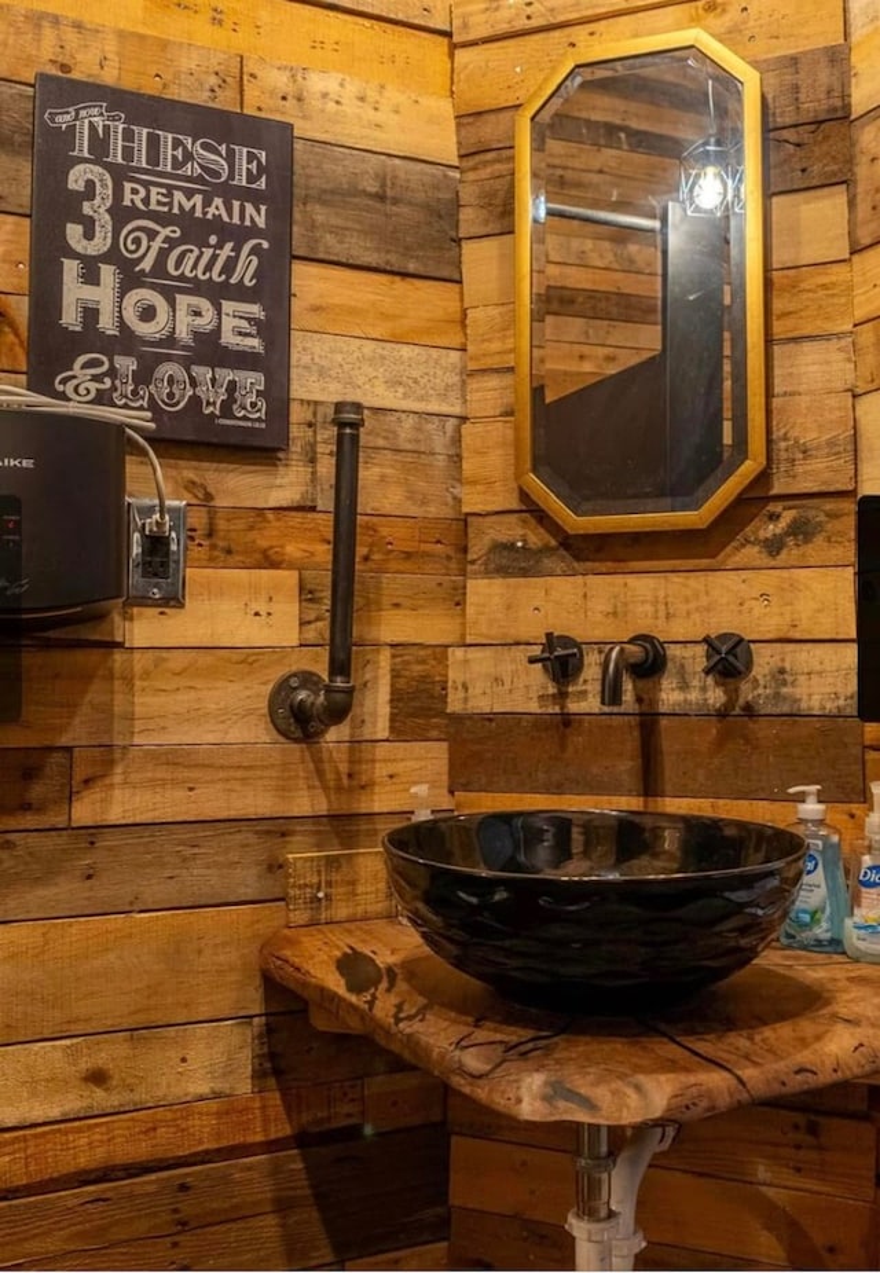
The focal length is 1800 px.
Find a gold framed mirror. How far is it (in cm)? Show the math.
Location: (642, 286)
Edge pixels: (634, 529), (651, 39)
Span in the image = √((651 - 634)² + (529 - 39)²) = 490 px
Real span ≈ 59.0 cm
Distance = focal length × real span / span in the image = 1800 × 59.0 / 490 = 216.7 cm
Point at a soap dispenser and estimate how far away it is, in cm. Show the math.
Location: (817, 881)
Edge pixels: (816, 787), (817, 950)
Span in the image = √((817 - 816)² + (950 - 787)²) = 163 px
Real span ≈ 17.9 cm
Distance = focal length × real span / span in the image = 1800 × 17.9 / 163 = 197.7 cm
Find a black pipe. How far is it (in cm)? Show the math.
Location: (338, 689)
Edge pixels: (308, 738), (358, 403)
Span in the image = √((358 - 308)² + (738 - 403)²) = 339 px
Real span ≈ 39.9 cm
Distance = focal length × real span / span in the image = 1800 × 39.9 / 339 = 211.9 cm
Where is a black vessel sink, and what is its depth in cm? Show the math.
Location: (594, 901)
Edge pixels: (396, 897), (788, 901)
Span in the image = √((788 - 396)² + (901 - 897)²) = 392 px
Real span ≈ 36.7 cm
Distance = focal length × real span / span in the image = 1800 × 36.7 / 392 = 168.5 cm
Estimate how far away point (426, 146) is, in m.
2.251
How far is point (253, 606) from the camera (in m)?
2.150
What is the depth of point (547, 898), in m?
1.639
